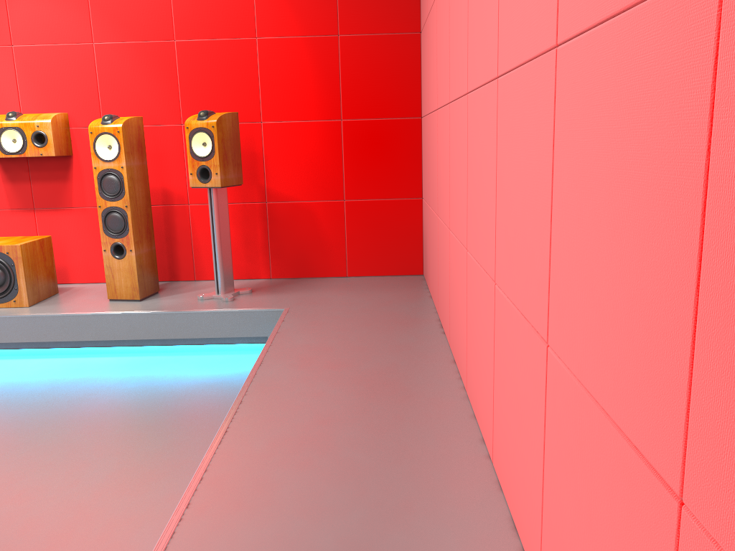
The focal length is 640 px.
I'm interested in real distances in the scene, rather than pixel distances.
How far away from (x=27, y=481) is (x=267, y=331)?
1.45 m

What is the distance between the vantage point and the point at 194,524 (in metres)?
1.48

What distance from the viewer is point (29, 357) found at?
3.51 metres

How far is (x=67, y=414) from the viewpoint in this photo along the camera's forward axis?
2.74 metres

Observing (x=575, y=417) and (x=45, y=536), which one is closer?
(x=575, y=417)

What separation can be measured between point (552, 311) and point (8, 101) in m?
4.01

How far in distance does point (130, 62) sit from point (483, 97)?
2.94 meters

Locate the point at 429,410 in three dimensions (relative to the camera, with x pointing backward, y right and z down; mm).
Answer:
(-2074, 202, 438)

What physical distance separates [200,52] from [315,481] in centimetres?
307

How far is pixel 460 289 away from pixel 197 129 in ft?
6.27

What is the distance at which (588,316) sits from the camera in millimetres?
894

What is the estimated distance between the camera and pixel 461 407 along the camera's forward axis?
6.85 feet

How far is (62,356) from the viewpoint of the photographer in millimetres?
3505

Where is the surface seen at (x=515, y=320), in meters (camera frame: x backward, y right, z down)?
(-1.38, 0.32, 0.10)

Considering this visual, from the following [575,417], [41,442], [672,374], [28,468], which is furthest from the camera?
[41,442]

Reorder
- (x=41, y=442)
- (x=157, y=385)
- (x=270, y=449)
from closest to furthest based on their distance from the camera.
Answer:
1. (x=270, y=449)
2. (x=41, y=442)
3. (x=157, y=385)

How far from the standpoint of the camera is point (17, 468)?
7.48ft

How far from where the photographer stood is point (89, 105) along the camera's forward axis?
396 centimetres

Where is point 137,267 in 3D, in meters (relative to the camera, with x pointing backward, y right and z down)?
(-3.62, -1.31, -0.05)

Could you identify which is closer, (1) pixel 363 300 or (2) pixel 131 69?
(1) pixel 363 300

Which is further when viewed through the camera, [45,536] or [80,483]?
[80,483]

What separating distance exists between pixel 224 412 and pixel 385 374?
0.77 metres

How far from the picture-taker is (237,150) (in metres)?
3.61
